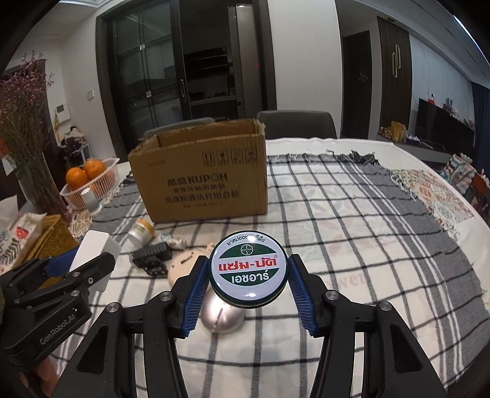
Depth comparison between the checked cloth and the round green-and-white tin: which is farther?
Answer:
The checked cloth
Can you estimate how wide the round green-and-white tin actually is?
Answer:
4.5 centimeters
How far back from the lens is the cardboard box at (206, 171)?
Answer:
28.3 centimeters
